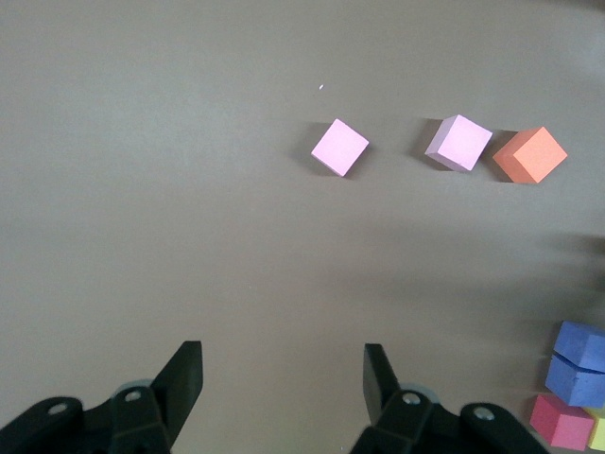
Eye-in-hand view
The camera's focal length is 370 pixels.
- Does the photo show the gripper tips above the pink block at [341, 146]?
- no
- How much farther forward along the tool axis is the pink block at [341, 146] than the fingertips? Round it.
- 39 centimetres
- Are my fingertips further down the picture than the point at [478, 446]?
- no
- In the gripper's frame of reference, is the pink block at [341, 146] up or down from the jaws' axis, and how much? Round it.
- 15 centimetres up
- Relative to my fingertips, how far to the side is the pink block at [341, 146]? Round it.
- 6 centimetres to the right
